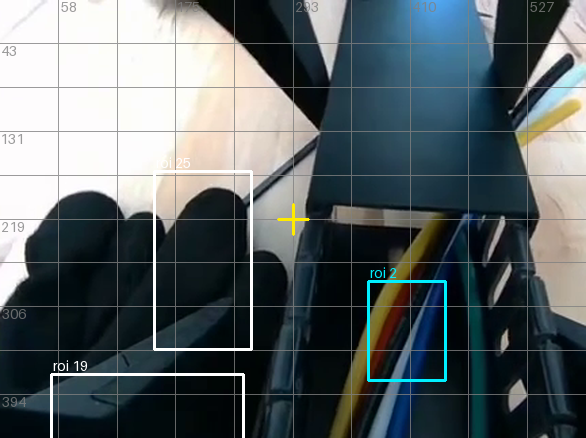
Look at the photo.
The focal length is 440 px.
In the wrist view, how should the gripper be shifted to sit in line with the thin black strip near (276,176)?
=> Go 3.6 cm left and 2.3 cm up.
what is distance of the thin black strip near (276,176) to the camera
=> Looks like 17.3 cm.
